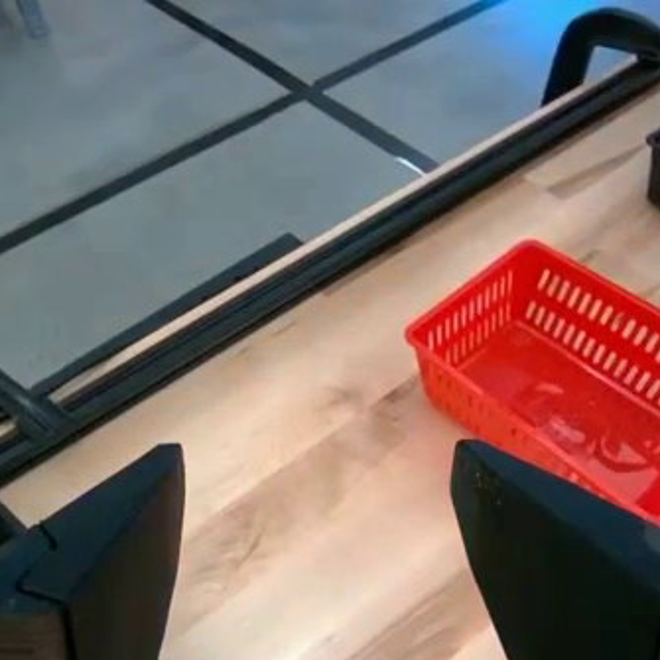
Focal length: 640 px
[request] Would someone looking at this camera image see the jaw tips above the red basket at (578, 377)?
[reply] No.
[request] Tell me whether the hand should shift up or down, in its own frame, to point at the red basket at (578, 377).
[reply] It's down.
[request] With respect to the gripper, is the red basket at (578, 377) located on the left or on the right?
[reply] Hmm, right.
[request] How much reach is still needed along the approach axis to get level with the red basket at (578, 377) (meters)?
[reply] Roughly 0.262 m ahead of the tips.
